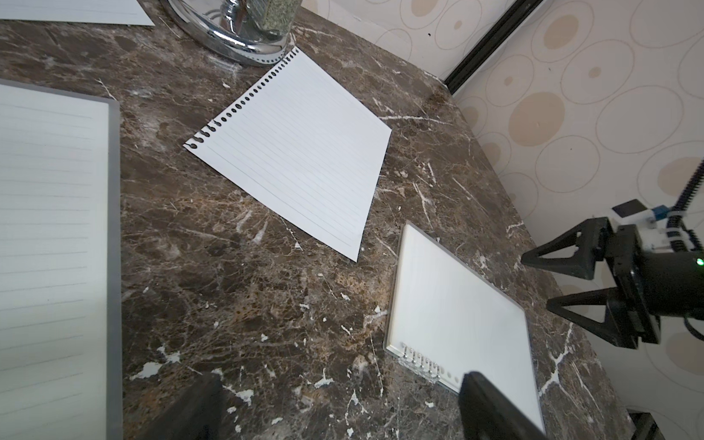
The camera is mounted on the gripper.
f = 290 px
<question>The spot at (551, 154) is it farther from camera than the spot at (398, 422)?</question>
<answer>Yes.</answer>
<question>I want to know how far the spot at (645, 307) is from the camera. Roughly is fine.</question>
<answer>28 cm.</answer>
<question>Range to the spot at (250, 412)? Roughly is fine.</question>
<answer>17 cm.</answer>
<question>Camera-to-spot at (55, 388) range? Roughly is fine.</question>
<answer>13 cm.</answer>
<question>Estimate how far from the lens the spot at (563, 419) is. Roughly is fine.</question>
<answer>35 cm.</answer>
<question>How far away does the spot at (189, 327) sit from the point where this was shot? Roughly is fine.</question>
<answer>17 cm.</answer>
